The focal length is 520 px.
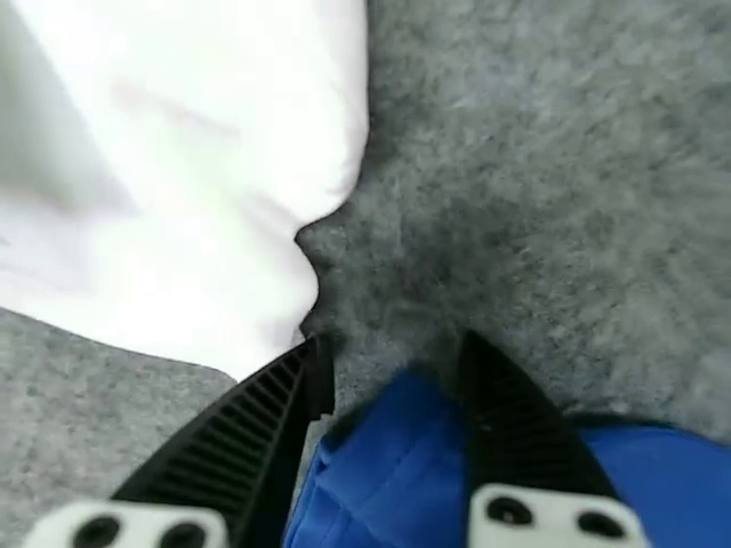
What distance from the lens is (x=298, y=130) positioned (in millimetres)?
99

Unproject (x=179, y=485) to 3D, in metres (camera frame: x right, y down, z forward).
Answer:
(-0.027, 0.035, 0.083)

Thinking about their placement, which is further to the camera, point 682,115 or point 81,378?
point 81,378

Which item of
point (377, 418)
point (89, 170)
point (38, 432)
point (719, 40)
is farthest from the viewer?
point (38, 432)

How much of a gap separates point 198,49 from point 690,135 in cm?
9.3

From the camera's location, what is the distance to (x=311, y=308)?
129 millimetres

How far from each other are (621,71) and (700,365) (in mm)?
82

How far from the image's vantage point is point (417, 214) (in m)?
0.112

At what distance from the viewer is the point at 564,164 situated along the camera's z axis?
103 mm

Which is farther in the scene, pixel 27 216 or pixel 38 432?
pixel 38 432

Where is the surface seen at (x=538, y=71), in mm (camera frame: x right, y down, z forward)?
(34, -35, 93)

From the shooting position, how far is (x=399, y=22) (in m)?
0.090

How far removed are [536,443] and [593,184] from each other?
5.3 centimetres

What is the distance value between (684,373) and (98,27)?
0.506ft

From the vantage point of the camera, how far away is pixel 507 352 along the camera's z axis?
0.439ft

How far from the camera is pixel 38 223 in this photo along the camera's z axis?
0.118 metres

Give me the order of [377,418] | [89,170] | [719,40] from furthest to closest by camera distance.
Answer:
[377,418] > [89,170] > [719,40]

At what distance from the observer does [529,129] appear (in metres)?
0.100

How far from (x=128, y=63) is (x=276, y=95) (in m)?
0.028

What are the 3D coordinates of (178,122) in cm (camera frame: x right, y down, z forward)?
(-3.4, -2.9, 10.3)

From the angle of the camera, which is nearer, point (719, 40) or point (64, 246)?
point (719, 40)

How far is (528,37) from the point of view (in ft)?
0.295

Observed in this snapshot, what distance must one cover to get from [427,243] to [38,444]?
14.3cm
